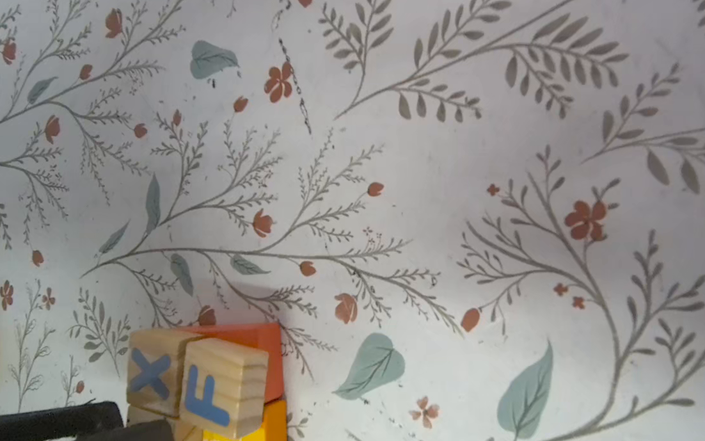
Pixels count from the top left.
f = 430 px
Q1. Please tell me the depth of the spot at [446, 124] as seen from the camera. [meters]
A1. 0.163 meters

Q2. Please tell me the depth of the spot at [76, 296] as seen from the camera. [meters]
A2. 0.267 meters

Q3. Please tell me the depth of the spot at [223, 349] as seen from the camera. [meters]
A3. 0.170 meters

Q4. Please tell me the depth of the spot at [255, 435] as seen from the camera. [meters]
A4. 0.177 meters

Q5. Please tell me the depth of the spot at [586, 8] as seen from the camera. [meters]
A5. 0.141 meters

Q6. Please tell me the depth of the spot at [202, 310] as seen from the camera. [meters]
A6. 0.218 meters

